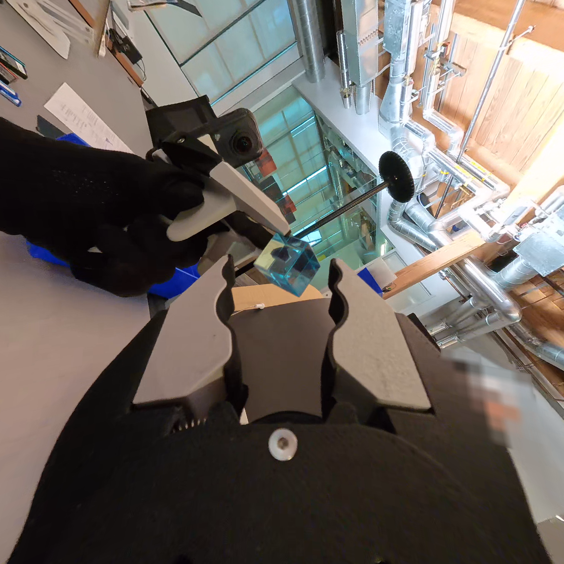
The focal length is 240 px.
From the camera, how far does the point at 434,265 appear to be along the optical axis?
8.239 feet

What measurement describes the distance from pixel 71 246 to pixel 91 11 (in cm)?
180.0

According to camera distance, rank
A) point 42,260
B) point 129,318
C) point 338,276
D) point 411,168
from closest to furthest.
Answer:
point 338,276 < point 42,260 < point 129,318 < point 411,168

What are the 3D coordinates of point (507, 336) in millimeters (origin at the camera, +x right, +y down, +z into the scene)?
(3285, 799, 3452)

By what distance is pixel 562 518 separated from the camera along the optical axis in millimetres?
3863

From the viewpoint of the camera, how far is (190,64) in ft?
12.934

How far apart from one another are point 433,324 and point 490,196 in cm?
225.5

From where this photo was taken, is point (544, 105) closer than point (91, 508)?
No

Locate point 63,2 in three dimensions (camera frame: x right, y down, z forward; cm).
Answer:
(-91.0, -116.2, 98.3)

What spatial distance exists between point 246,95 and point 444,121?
3.634 meters

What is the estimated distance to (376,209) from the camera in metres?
3.988

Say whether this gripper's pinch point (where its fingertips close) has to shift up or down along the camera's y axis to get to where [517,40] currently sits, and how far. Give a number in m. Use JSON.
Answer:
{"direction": "up", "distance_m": 1.782}

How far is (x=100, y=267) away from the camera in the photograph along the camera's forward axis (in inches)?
6.59

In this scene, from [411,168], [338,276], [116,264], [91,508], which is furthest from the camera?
[411,168]

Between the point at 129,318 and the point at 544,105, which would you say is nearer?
the point at 129,318

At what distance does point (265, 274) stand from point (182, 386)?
0.266 ft

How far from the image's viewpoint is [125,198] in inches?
6.48

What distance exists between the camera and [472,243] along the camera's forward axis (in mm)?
2439

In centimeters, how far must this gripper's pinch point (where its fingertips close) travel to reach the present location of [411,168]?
340.5

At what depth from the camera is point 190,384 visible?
65mm

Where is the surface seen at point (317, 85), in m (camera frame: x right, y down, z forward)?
(0.629, -3.455, 4.170)

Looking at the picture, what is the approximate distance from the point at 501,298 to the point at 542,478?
265.8 centimetres

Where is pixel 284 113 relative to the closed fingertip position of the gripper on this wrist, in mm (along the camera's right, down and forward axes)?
(56, -3396, 4647)

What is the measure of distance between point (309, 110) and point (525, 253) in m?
4.655

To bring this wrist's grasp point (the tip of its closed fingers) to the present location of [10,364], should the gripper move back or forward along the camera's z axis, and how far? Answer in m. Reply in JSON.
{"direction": "forward", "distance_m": 0.105}

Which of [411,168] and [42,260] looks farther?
[411,168]

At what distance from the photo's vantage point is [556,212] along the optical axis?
5.208 ft
